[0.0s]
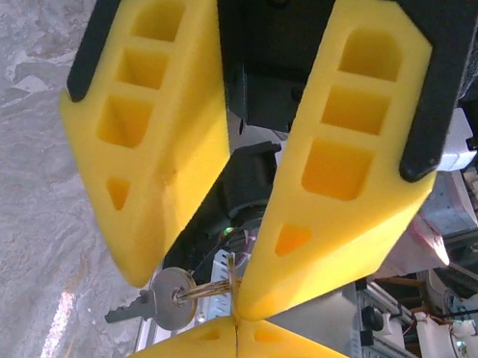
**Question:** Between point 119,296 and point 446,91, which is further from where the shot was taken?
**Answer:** Point 119,296.

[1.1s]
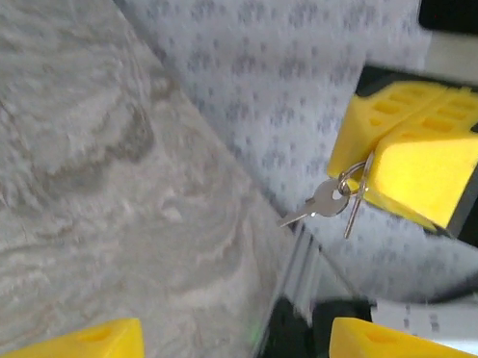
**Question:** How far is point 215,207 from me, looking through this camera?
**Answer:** ~23.0 inches.

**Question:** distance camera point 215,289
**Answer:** ~19.6 inches.

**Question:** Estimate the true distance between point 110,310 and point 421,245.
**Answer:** ~22.3 inches.

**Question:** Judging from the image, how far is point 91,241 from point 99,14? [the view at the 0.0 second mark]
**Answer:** ~13.1 inches.

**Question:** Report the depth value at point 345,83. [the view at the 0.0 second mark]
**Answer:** ~2.9 inches.

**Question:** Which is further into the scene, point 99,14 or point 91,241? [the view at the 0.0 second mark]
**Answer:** Point 91,241.

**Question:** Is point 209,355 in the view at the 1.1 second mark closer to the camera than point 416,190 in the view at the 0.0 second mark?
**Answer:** No.

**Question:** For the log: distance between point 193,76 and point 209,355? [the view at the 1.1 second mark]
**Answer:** ~18.7 inches.

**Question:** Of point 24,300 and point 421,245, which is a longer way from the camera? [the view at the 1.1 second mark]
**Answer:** Point 421,245.

